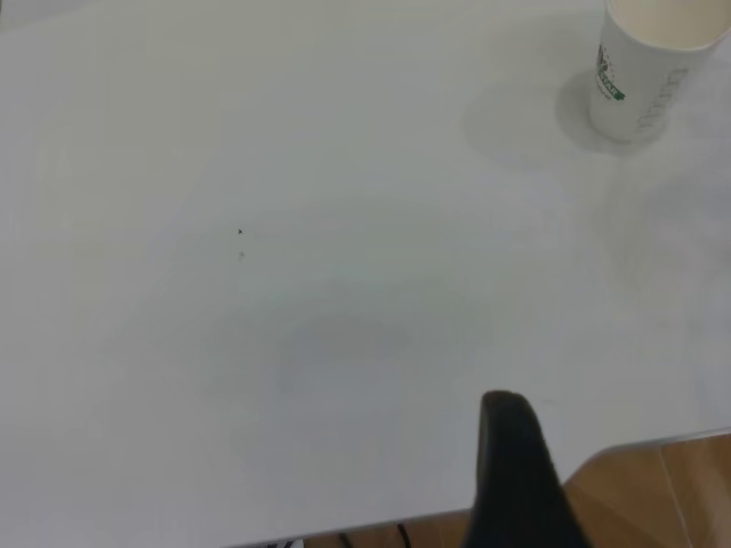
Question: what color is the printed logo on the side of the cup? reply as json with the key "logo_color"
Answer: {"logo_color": "green"}

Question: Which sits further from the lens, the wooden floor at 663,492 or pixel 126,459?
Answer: That's the wooden floor at 663,492.

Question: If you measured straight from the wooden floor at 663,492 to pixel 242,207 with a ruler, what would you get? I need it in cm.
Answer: About 113.9 centimeters.

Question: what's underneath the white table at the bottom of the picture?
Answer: there's a brown, wood-look floor under the table.

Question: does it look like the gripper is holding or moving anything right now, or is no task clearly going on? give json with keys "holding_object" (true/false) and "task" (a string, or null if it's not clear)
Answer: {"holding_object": false, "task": null}

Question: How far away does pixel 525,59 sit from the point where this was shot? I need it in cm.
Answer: I'd say 61.1 centimeters.

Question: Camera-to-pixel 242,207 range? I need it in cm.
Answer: Roughly 56.4 centimeters from the viewpoint.

